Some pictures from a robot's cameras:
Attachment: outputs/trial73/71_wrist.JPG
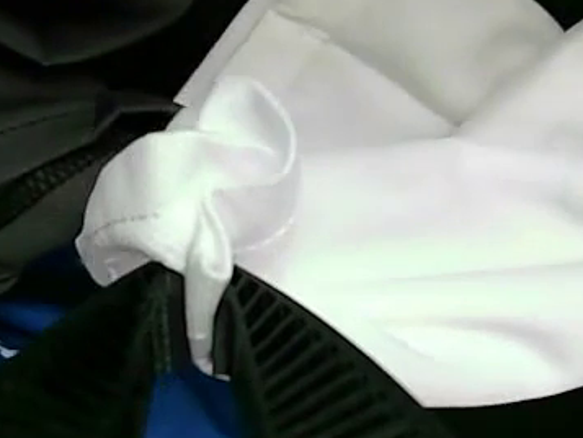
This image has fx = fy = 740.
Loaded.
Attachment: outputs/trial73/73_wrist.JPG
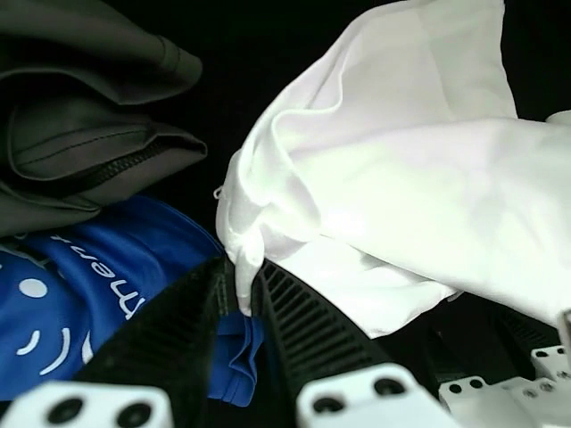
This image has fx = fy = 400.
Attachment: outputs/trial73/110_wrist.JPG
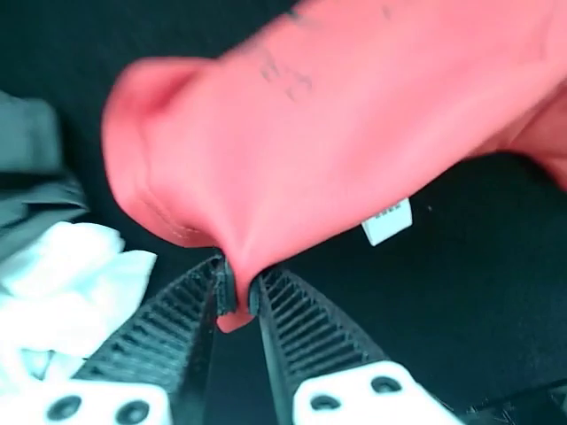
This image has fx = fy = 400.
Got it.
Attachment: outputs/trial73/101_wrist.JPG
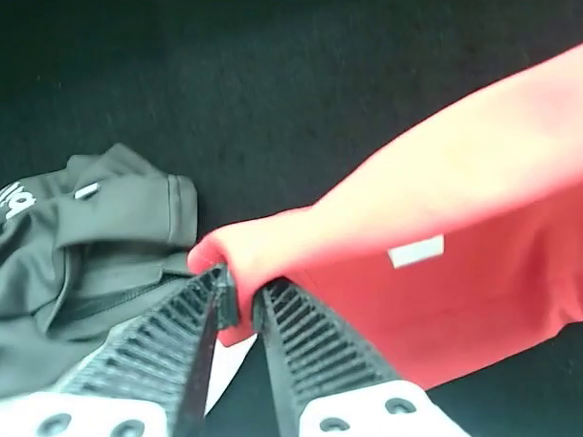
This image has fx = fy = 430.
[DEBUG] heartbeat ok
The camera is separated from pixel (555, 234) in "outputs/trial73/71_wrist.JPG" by 0.20 m.
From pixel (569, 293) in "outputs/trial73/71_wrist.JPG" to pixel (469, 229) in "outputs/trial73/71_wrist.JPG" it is 0.03 m.
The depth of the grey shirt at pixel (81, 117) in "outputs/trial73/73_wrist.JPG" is 0.17 m.
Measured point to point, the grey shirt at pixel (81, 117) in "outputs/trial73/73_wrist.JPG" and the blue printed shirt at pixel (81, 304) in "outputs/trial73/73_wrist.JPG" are 0.08 m apart.
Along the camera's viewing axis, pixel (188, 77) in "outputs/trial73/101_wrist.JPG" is 0.32 m out.
